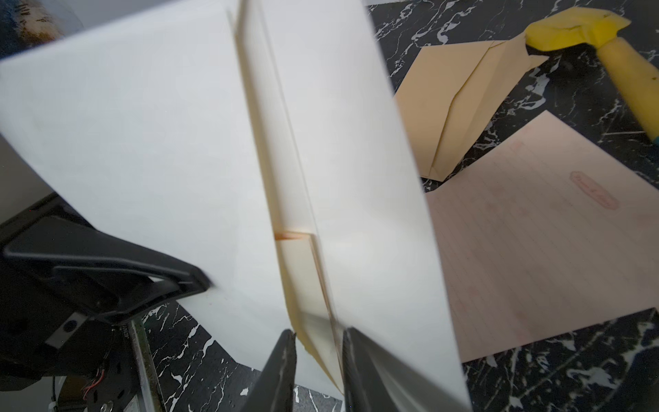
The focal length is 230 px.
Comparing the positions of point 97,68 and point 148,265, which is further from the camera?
point 148,265

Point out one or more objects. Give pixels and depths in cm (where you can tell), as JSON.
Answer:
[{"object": "yellow scoop", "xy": [620, 67]}, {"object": "cream letter paper", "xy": [302, 271]}, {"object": "lined sheet", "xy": [535, 250], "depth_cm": 18.5}, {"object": "tan envelope", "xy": [460, 106], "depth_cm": 28.0}]

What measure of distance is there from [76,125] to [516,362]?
26.4cm

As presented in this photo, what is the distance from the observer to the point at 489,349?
171mm

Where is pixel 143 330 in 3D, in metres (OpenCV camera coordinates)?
(-0.254, 0.164, 0.331)

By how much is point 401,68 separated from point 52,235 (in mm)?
416

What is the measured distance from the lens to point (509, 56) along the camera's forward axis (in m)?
0.283

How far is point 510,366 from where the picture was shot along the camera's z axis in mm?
164

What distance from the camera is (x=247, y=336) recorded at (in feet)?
0.462

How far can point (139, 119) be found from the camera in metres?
0.063

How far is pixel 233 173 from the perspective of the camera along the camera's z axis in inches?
2.61

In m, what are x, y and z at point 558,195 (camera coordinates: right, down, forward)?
(0.187, -0.010, 0.179)

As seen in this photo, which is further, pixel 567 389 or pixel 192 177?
pixel 567 389

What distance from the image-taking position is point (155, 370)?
11.38 inches

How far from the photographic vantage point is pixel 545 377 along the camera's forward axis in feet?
0.507

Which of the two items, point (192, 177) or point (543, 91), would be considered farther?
point (543, 91)

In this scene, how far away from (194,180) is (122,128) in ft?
0.074

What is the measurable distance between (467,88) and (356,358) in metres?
0.333
